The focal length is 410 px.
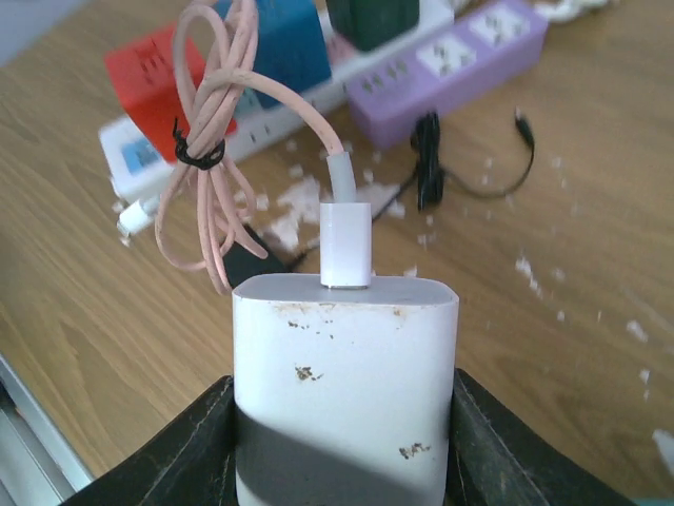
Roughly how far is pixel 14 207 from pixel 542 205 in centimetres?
43.0

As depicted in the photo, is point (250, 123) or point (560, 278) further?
point (250, 123)

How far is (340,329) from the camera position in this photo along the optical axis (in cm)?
7.4

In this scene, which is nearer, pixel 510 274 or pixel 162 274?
pixel 510 274

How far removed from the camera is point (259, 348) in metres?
0.076

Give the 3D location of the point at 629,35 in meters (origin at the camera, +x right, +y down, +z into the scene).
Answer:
(0.233, -0.175, 0.327)

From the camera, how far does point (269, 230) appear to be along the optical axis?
301 mm

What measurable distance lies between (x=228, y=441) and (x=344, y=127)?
11.44 inches

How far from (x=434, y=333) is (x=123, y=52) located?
30.0 cm

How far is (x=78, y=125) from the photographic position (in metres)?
0.392

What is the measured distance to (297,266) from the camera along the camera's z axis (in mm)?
280

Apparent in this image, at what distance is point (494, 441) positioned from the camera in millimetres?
64

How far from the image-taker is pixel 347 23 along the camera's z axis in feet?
1.011

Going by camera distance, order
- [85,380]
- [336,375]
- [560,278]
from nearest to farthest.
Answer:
1. [336,375]
2. [560,278]
3. [85,380]

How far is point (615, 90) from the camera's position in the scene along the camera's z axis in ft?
1.002

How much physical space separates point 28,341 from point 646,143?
45.8cm

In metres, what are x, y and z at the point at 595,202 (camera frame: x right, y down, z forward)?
(0.169, -0.034, 0.268)

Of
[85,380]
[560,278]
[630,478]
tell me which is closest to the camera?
[630,478]

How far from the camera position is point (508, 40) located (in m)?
0.304

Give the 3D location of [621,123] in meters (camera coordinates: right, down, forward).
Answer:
(0.203, -0.094, 0.292)

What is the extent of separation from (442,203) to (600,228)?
10.0 centimetres

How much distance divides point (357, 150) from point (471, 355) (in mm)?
173

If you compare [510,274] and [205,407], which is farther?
[510,274]
